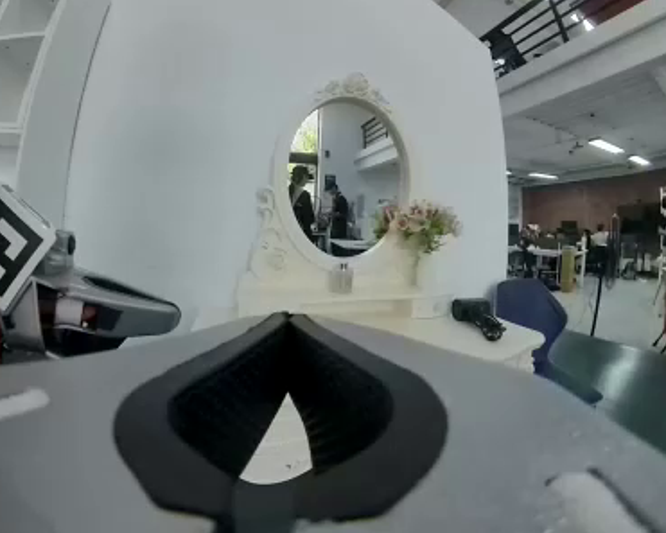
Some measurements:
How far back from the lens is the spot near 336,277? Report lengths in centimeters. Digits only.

88.7

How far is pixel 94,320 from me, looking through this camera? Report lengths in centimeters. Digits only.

16.8

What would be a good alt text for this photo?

A robot gripper's view of a cream dressing table with an oval mirror and flowers, with an open office in the background.

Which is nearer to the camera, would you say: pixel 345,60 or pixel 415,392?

pixel 415,392

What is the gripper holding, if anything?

Nothing

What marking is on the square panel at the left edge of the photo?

A black and white blocky pattern

